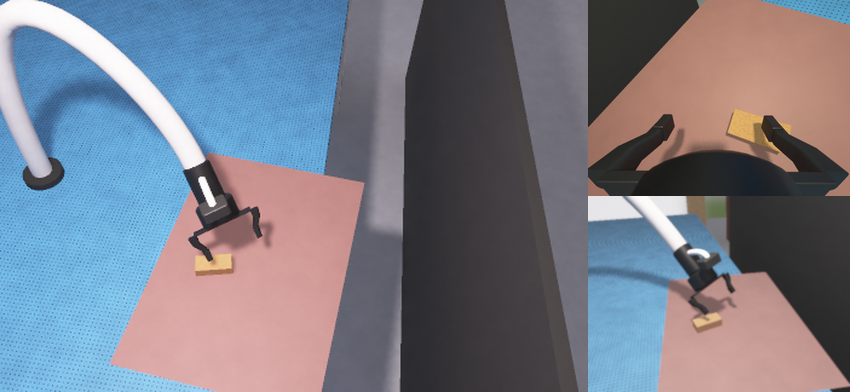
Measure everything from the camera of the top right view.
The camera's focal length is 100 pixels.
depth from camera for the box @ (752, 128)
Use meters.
~0.140 meters
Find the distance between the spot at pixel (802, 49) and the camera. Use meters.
~0.183 meters
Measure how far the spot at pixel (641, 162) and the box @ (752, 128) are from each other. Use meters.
~0.194 meters
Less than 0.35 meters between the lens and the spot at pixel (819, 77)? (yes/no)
yes
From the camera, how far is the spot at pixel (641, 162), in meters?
~0.177 meters
